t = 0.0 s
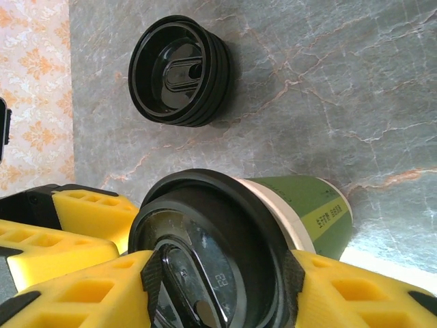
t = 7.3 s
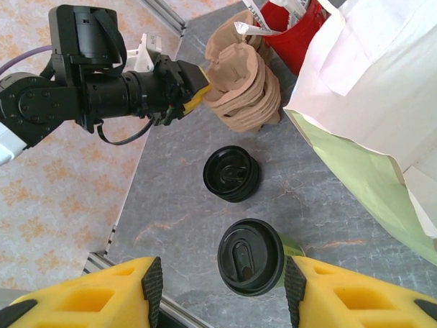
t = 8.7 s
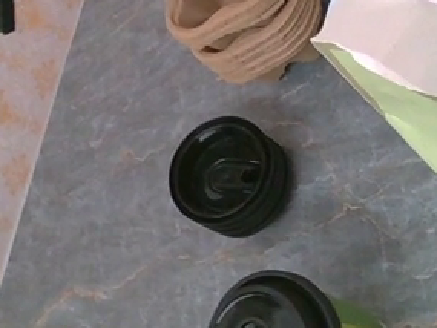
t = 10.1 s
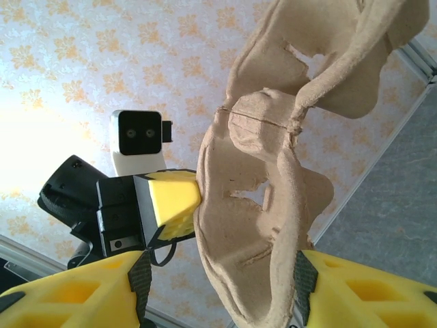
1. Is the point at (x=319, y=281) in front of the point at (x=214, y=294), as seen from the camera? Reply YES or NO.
YES
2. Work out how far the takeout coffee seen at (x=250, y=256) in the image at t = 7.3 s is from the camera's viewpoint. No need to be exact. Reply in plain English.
The estimated depth of the takeout coffee seen at (x=250, y=256) in the image at t = 7.3 s from the camera is 319 mm.
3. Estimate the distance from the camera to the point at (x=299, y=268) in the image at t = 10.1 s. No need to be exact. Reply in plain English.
The camera is separated from the point at (x=299, y=268) in the image at t = 10.1 s by 90 mm.
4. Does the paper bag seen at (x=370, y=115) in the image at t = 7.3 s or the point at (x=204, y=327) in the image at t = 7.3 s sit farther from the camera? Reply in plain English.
In terms of distance to the camera, between the paper bag seen at (x=370, y=115) in the image at t = 7.3 s and the point at (x=204, y=327) in the image at t = 7.3 s the larger belongs to the point at (x=204, y=327) in the image at t = 7.3 s.
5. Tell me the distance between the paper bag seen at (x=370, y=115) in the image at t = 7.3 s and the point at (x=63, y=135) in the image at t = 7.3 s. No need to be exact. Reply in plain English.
The actual distance between the paper bag seen at (x=370, y=115) in the image at t = 7.3 s and the point at (x=63, y=135) in the image at t = 7.3 s is close to 683 mm.
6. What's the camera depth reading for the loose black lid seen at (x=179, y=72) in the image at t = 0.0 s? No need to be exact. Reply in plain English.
The loose black lid seen at (x=179, y=72) in the image at t = 0.0 s appears at a camera distance of 236 mm.
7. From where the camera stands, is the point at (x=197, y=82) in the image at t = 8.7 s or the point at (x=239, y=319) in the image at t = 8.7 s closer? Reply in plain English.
Comparing how far the point at (x=197, y=82) in the image at t = 8.7 s and the point at (x=239, y=319) in the image at t = 8.7 s are from the camera, the nearer is the point at (x=239, y=319) in the image at t = 8.7 s.
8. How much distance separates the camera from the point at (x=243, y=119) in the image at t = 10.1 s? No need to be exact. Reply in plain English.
The point at (x=243, y=119) in the image at t = 10.1 s is at a depth of 131 mm.
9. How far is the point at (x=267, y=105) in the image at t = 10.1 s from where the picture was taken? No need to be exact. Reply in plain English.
Seen from the camera, the point at (x=267, y=105) in the image at t = 10.1 s lies at a depth of 120 mm.
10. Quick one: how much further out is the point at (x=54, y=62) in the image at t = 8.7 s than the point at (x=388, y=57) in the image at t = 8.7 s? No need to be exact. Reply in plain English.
Relative to the camera, the point at (x=54, y=62) in the image at t = 8.7 s is deeper than the point at (x=388, y=57) in the image at t = 8.7 s by 662 mm.
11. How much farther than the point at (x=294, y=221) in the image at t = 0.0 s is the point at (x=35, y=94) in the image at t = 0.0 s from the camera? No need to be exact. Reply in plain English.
Depth-wise, the point at (x=35, y=94) in the image at t = 0.0 s exceeds the point at (x=294, y=221) in the image at t = 0.0 s by 418 mm.
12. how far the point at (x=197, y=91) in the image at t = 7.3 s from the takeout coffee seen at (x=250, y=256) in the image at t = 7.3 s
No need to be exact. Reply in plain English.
Straight-line distance, the point at (x=197, y=91) in the image at t = 7.3 s to the takeout coffee seen at (x=250, y=256) in the image at t = 7.3 s: 235 mm.
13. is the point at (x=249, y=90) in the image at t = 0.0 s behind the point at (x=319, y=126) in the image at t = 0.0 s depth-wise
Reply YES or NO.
YES
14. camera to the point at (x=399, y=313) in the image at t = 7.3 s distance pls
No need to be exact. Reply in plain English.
The estimated depth of the point at (x=399, y=313) in the image at t = 7.3 s from the camera is 59 mm.
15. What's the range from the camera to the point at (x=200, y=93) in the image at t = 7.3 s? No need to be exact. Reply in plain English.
The point at (x=200, y=93) in the image at t = 7.3 s appears at a camera distance of 429 mm.
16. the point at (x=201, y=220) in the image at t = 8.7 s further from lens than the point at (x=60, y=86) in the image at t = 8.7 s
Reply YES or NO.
NO
